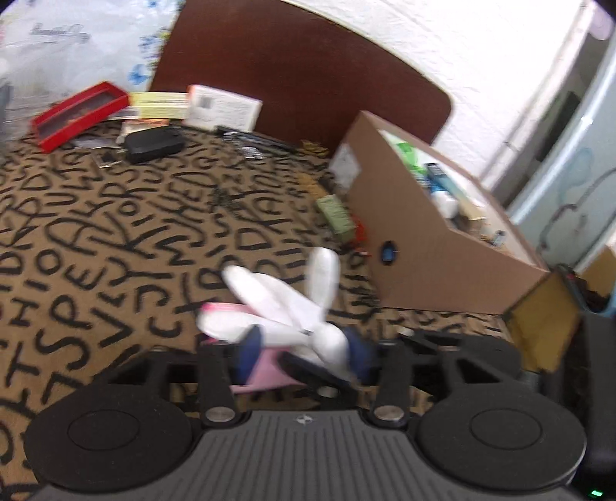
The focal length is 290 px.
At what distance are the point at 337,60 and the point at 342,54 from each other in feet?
0.045

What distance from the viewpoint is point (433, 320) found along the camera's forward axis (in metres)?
0.307

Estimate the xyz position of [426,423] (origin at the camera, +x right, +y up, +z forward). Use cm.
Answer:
(2.8, -3.7, 5.4)

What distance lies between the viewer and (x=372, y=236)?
11.91 inches

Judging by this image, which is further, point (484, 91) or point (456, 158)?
point (456, 158)

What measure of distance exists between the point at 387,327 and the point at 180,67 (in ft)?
1.464

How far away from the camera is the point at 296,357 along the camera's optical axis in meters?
0.136

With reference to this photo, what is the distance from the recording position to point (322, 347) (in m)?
0.128

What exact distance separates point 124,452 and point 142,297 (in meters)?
0.158

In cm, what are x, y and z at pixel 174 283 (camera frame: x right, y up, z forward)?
(-9.7, -1.6, 20.0)

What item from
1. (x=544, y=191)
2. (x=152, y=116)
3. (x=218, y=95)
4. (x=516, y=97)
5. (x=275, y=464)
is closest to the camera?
(x=275, y=464)

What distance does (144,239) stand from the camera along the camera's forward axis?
21.4 cm

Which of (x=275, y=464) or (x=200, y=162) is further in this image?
(x=200, y=162)

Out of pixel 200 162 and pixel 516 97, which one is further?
pixel 516 97

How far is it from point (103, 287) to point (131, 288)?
0.022 metres

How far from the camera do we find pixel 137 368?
77 mm

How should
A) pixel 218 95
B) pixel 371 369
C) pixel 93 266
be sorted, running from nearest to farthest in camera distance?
pixel 371 369 < pixel 93 266 < pixel 218 95

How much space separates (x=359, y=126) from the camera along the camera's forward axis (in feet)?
1.180

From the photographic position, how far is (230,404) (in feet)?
0.210

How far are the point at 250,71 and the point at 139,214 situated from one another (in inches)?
10.86

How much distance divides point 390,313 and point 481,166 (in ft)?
1.599

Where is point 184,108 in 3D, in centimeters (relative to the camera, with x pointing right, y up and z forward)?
(-16.2, 20.9, 32.7)

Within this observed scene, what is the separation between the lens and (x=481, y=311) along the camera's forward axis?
13.89 inches
